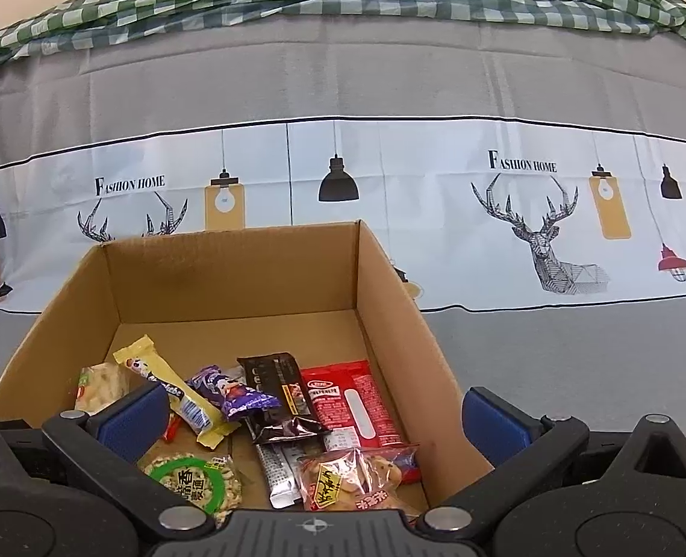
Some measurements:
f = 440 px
So how far away from us is the box at pixel (386, 300) in this picture?
A. 67.6 cm
B. 222.8 cm
C. 122.7 cm
D. 37.2 cm
D.
Which is the far one, the sofa backrest at pixel (321, 77) or the snack packets at pixel (273, 421)?
A. the sofa backrest
B. the snack packets
A.
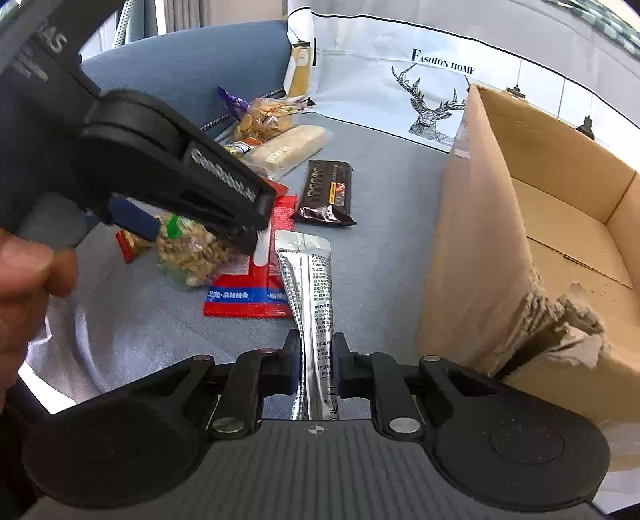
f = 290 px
So how far away from us is the silver packet at pixel (310, 288) in this picture?
A. 47.9 cm
B. 14.0 cm
C. 7.6 cm
D. 25.9 cm
B.
Which is the far one, the spot at (229, 48) or the spot at (253, 336)?
A. the spot at (253, 336)
B. the spot at (229, 48)
B.
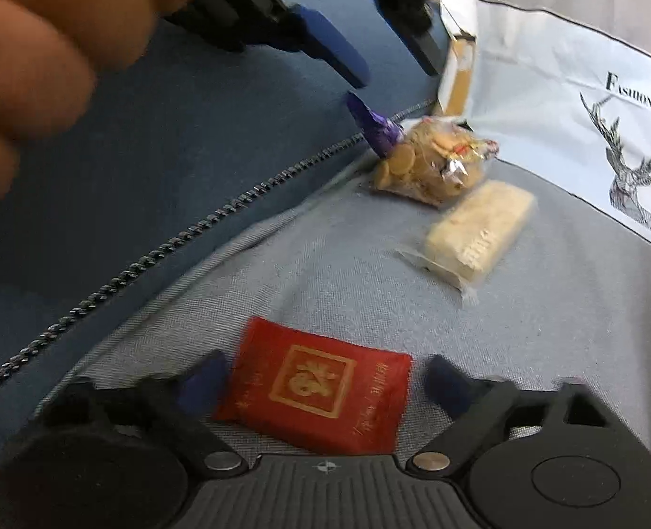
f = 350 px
So how far away from us is the red snack packet at pixel (319, 391) in this picture?
A. 23.0 cm
B. 12.1 cm
C. 6.4 cm
D. 43.5 cm
B.
Which is the far one, the pale bar at pixel (477, 233) or the purple wrapper at pixel (375, 126)?
A. the pale bar
B. the purple wrapper
B.
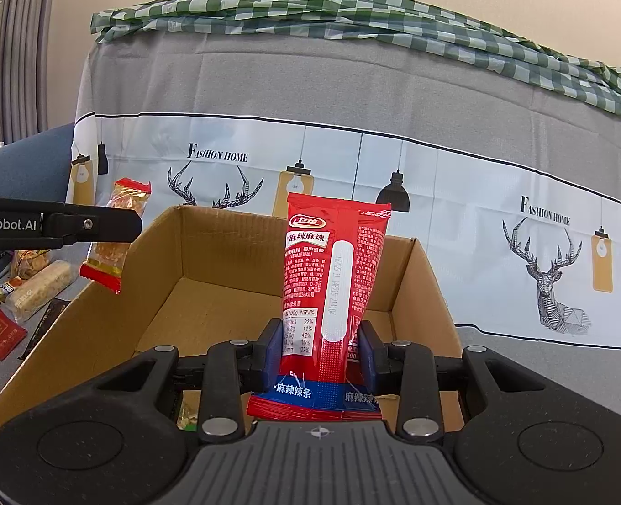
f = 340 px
So how far away from us is the spot at (126, 308) in this picture?
A. 41.4 cm
B. 20.1 cm
C. 28.9 cm
C.
Which is the far one, the spot at (334, 406) or the green checked cloth at pixel (324, 14)?
A. the spot at (334, 406)
B. the green checked cloth at pixel (324, 14)
B.
